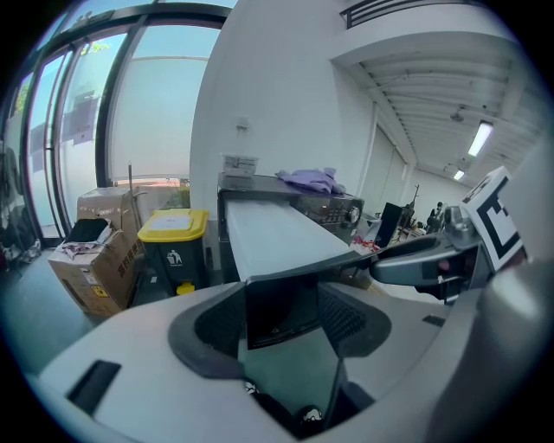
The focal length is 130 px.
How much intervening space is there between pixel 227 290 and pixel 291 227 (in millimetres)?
120

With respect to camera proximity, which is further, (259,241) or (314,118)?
(314,118)

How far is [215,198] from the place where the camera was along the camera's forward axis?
3.227 feet

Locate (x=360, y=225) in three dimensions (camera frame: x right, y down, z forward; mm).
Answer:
(1107, 76, 1599)

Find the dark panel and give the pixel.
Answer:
[282,308]

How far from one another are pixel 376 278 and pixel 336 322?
98 millimetres

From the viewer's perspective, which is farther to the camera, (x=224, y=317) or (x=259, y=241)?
(x=259, y=241)

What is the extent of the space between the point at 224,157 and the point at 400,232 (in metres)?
4.618

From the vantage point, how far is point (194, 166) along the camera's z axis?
0.812 m

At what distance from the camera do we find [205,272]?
2.580 ft

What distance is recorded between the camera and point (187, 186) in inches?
42.33

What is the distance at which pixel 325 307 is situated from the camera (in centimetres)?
7.6

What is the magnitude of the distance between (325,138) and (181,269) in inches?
69.23

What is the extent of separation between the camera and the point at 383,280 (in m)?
0.116

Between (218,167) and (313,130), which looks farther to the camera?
(313,130)

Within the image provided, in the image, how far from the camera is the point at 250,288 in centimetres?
8.3

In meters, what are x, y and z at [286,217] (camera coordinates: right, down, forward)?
(0.013, -0.004, 0.206)

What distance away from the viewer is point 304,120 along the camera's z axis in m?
1.066
